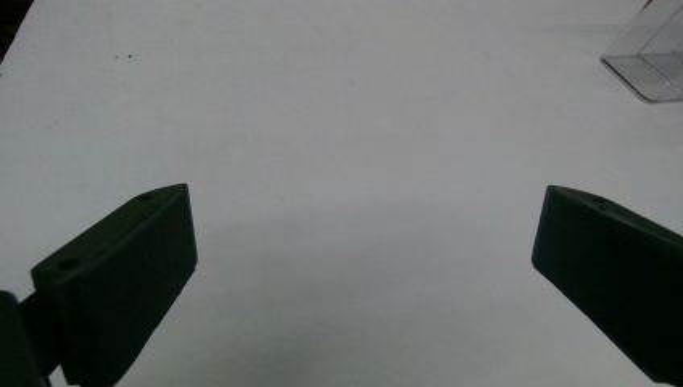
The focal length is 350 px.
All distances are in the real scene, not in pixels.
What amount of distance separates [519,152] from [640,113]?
12.5cm

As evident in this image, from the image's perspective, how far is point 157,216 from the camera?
0.242 feet

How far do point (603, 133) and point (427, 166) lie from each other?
141mm

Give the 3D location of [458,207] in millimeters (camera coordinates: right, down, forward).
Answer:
(62, 7, 186)

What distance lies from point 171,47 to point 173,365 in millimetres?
196

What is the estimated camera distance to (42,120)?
18.0 centimetres

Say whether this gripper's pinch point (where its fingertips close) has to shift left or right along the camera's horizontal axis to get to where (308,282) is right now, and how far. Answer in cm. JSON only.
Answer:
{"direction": "left", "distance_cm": 2.4}

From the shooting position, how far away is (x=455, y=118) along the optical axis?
22.7 cm

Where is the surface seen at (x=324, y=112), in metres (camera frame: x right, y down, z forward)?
(-0.010, -0.050, 0.214)

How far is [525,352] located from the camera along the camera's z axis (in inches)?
5.77

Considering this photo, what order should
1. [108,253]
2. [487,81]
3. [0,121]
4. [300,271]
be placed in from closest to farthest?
1. [108,253]
2. [300,271]
3. [0,121]
4. [487,81]

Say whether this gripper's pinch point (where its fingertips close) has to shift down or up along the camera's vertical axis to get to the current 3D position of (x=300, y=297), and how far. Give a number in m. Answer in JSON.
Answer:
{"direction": "down", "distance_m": 0.042}

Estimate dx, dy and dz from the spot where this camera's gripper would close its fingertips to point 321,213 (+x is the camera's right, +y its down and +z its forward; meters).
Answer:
(-0.020, 0.008, 0.061)

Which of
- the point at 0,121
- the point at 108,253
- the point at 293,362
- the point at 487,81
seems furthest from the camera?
the point at 487,81

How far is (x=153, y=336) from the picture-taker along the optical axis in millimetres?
131

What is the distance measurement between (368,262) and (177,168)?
10.5cm

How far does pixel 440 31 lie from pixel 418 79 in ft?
0.25

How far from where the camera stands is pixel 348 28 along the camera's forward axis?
27.3 centimetres

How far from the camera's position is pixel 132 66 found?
0.21 metres

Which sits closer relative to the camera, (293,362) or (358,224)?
(293,362)

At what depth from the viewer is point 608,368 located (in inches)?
5.80

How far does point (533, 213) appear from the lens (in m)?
0.19

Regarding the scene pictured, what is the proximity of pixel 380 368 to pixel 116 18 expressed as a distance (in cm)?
27.4

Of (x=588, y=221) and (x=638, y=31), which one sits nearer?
(x=588, y=221)

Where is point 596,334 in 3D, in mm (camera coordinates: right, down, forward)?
(114, 63, 155)

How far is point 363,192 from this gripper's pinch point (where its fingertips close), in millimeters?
71
